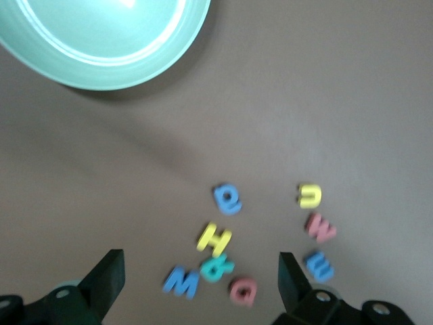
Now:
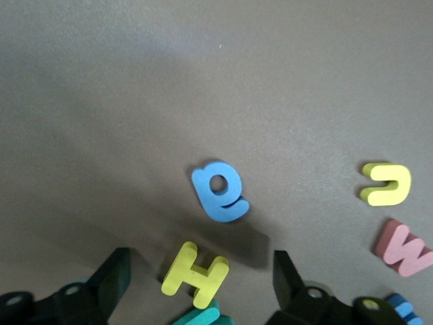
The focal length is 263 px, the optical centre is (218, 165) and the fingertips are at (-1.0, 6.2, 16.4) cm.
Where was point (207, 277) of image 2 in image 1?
[220, 240]
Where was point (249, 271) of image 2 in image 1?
[242, 238]
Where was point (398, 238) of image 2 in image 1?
[315, 222]
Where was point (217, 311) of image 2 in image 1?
[224, 257]
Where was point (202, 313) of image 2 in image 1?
[216, 259]
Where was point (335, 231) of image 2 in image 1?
[285, 219]
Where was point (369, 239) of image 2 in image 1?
[302, 223]
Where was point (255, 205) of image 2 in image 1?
[244, 206]
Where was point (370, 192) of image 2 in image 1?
[301, 201]
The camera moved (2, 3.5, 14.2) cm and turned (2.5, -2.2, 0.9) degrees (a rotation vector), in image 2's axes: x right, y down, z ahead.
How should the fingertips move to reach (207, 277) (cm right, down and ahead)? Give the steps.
Match in image 1: (220, 240)
Lens distortion: small
Corrected for the turn = (220, 240) rotated by (-2.5, 2.2, -0.9) degrees = (231, 253)
Shift in x = 231 - 207 = 24 px
Pixels from centre = 231 - 218 = 13 px
Depth = (focal length * move right - pixels from centre * move ahead) / shift = (263 * 2 - 13 * 14.2) / 24 = (526 - 184.6) / 24 = 341.4 / 24 = 14.2 cm
Right of the camera = (x - centre x) * depth / focal length = (207 - 218) * 14.2 / 263 = -0.6 cm
Down from the camera = (y - centre y) * depth / focal length = (277 - 165) * 14.2 / 263 = 6.0 cm
Offset = (right, down, depth) - fingertips = (-0.6, 6.0, 14.2) - (-1.0, 6.2, 16.4) = (0.4, -0.2, -2.2) cm
Between the fingers? yes
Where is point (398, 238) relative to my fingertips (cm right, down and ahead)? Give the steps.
Match in image 1: (315, 222)
Lens distortion: small
Corrected for the turn = (315, 222) rotated by (-2.5, 2.2, -0.9) degrees = (329, 233)
Shift in x = 329 - 398 = -69 px
Pixels from centre = 329 - 218 = 111 px
Depth = (focal length * move right - pixels from centre * move ahead) / shift = (263 * 2 - 111 * 14.2) / (-69) = (526 - 1576.2) / (-69) = -1050.2 / (-69) = 15.2 cm
Right of the camera = (x - centre x) * depth / focal length = (398 - 218) * 15.2 / 263 = 10.4 cm
Down from the camera = (y - centre y) * depth / focal length = (238 - 165) * 15.2 / 263 = 4.2 cm
Offset = (right, down, depth) - fingertips = (10.4, 4.2, 15.2) - (-1.0, 6.2, 16.4) = (11.4, -2.0, -1.2) cm
Between the fingers? no
